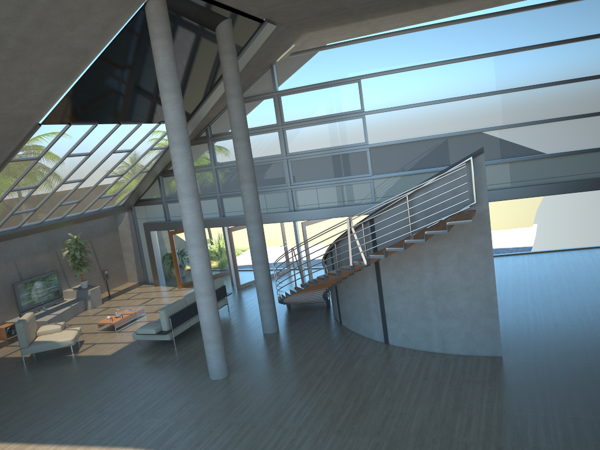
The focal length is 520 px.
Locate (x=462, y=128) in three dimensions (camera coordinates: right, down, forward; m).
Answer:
(4.27, -2.56, 13.70)

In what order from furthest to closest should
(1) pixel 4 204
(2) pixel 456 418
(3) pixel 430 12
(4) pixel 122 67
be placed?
(3) pixel 430 12 → (1) pixel 4 204 → (4) pixel 122 67 → (2) pixel 456 418

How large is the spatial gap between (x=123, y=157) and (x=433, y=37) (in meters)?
8.88

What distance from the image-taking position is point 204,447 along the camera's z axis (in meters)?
7.51

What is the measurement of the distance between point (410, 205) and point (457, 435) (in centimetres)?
396

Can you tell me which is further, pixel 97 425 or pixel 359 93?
pixel 359 93

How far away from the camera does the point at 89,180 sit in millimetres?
14274

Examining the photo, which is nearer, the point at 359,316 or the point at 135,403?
the point at 135,403

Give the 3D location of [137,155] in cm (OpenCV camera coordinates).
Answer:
(-462, -197, 1476)

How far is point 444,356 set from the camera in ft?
30.8

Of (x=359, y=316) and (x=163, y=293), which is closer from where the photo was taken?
(x=359, y=316)

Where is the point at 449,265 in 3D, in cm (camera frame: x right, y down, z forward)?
(262, 70, 911)

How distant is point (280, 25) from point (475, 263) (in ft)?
25.4

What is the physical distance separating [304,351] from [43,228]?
30.1 feet

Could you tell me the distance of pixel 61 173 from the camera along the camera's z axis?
12.8m

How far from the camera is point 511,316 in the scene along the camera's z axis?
10814 millimetres

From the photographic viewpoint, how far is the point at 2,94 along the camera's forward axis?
8757mm

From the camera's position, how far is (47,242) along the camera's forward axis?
16488mm

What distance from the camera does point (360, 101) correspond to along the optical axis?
560 inches

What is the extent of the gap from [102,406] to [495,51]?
1208cm

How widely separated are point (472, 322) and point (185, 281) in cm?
1098

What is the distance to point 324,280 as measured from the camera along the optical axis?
30.8ft

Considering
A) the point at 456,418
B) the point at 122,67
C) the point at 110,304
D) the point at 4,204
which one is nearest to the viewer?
the point at 456,418
